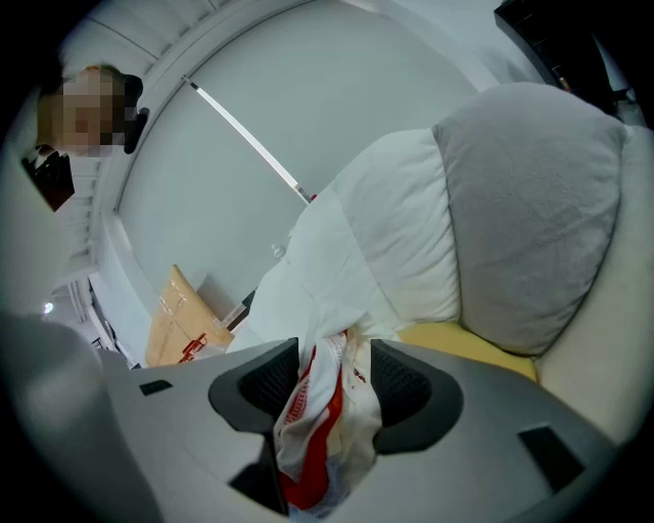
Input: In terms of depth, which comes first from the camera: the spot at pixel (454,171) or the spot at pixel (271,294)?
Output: The spot at pixel (454,171)
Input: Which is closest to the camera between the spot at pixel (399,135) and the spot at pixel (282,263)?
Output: The spot at pixel (399,135)
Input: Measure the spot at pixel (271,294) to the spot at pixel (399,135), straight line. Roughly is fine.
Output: 52 cm
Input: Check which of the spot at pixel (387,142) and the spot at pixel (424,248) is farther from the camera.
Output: The spot at pixel (387,142)
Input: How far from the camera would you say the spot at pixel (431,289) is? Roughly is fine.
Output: 21 cm
